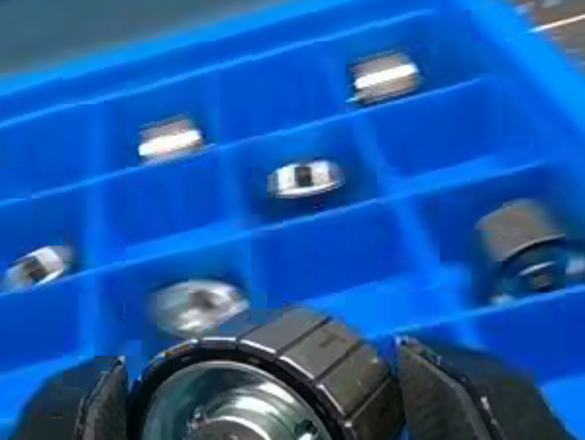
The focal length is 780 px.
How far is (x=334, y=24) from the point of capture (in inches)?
13.87

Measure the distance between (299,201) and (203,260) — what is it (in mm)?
53

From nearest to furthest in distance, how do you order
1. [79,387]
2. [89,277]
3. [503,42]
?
[79,387] < [89,277] < [503,42]

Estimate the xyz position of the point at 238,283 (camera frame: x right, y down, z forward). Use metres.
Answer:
(-0.019, 0.022, 0.262)

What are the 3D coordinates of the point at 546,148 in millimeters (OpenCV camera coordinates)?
(82, -23, 268)

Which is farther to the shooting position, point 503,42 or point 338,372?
point 503,42

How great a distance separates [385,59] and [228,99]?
70mm

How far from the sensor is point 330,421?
0.096 meters

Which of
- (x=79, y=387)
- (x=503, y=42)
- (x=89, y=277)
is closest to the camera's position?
(x=79, y=387)

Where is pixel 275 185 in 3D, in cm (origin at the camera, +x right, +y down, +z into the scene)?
(-0.7, -1.2, 30.1)

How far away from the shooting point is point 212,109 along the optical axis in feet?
1.140

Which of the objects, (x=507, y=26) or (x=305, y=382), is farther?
(x=507, y=26)

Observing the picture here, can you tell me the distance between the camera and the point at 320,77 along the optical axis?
35.3 centimetres

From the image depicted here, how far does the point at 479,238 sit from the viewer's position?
9.83 inches

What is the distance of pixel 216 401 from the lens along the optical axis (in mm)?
102

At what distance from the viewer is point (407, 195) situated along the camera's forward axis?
0.856 ft

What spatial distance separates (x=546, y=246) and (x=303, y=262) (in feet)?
0.253

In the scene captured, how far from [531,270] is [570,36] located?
0.760ft

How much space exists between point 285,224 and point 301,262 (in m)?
0.015

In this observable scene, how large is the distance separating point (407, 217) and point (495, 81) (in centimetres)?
7.6

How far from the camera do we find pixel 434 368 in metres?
0.094

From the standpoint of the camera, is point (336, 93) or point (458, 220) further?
point (336, 93)

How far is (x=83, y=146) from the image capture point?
0.341 m
